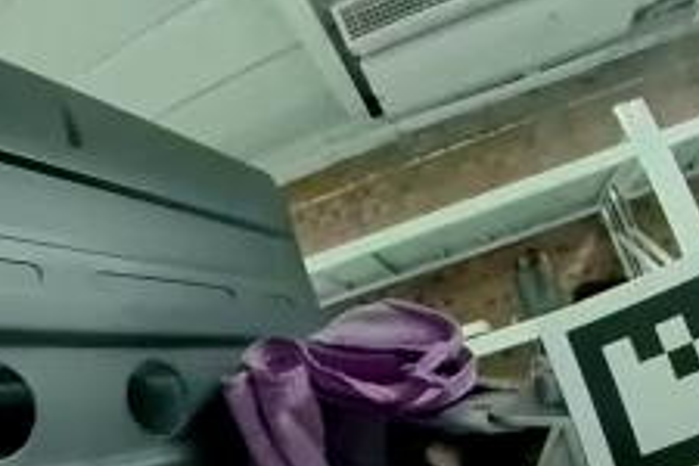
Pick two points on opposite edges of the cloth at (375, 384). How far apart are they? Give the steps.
Physical span: about 9.3 cm
Edges: (241, 431), (468, 353)
Apparent span = sqrt((468 - 241)^2 + (431 - 353)^2) = 240 px
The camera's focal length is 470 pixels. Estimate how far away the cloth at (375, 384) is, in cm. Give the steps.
Distance = focal length * physical span / apparent span = 470 * 9.3 / 240 = 18.2 cm
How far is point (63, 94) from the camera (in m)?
0.35
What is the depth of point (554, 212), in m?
1.85
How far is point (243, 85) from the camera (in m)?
2.13
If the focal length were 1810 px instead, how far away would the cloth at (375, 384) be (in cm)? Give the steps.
Distance = focal length * physical span / apparent span = 1810 * 9.3 / 240 = 70.1 cm
